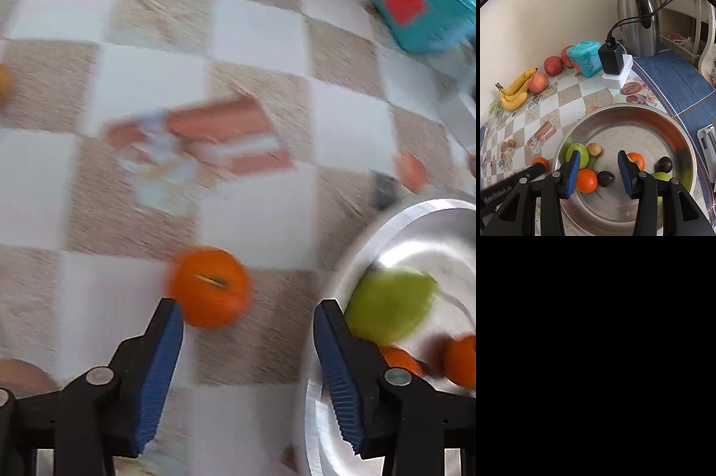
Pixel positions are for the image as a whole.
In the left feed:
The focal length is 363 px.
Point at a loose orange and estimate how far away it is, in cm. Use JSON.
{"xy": [209, 288], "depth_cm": 14.7}
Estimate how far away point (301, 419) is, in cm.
14.0
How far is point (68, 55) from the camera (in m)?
0.18
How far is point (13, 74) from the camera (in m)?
0.17
